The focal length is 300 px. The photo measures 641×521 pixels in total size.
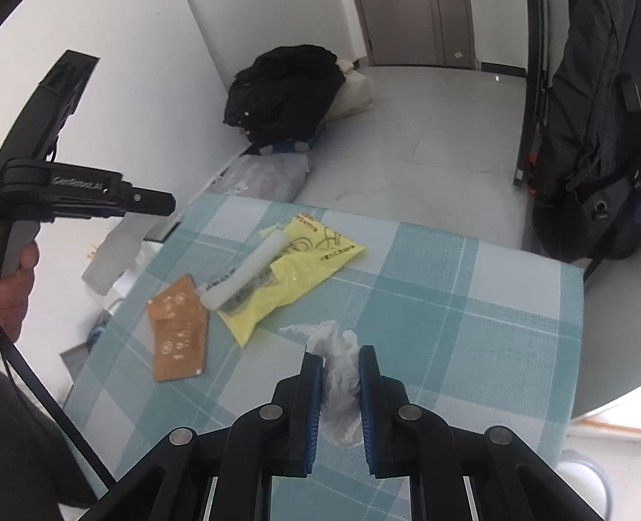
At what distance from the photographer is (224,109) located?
102.0 cm

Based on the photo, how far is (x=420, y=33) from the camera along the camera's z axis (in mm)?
1615

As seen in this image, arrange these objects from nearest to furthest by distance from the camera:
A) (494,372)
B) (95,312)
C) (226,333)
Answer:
(494,372) < (226,333) < (95,312)

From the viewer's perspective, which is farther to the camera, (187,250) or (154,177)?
(154,177)

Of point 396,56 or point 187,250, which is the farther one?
point 396,56

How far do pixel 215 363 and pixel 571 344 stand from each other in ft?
0.891

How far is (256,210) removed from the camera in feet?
1.070

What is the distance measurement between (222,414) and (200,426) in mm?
23

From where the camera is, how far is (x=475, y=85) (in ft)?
4.597

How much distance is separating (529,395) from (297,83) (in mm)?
1087

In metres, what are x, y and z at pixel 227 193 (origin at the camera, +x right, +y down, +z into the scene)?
(-0.318, -0.228, 0.957)

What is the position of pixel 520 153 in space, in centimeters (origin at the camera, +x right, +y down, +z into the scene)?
(58.9, -33.2, 70.1)

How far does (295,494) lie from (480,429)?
0.401 ft

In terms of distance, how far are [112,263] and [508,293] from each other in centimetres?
28.5

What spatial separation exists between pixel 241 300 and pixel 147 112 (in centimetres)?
98.0

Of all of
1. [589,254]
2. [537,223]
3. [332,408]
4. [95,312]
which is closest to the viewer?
[332,408]

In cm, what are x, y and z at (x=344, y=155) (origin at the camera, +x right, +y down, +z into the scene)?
(9.3, -42.4, 114.6)

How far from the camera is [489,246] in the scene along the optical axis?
0.213 meters

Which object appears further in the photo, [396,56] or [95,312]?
[396,56]

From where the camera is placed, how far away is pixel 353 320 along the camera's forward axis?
212mm

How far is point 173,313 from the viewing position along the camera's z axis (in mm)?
263

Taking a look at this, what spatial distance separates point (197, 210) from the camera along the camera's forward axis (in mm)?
371

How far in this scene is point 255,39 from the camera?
44.39 inches
